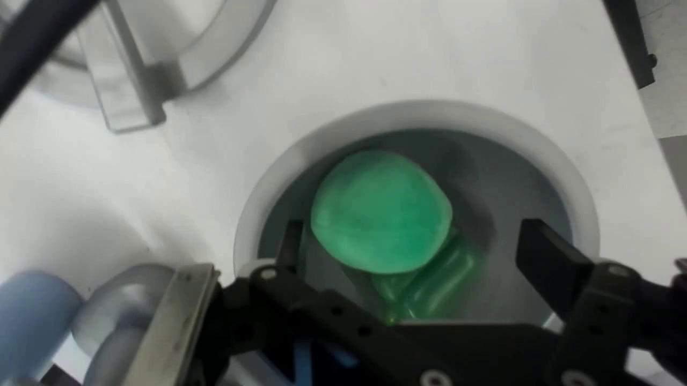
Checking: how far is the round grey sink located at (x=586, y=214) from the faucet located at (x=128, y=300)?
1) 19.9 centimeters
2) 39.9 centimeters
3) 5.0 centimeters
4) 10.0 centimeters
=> 1)
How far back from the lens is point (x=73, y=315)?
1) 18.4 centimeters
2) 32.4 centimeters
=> 1)
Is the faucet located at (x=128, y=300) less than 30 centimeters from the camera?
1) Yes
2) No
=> 1)
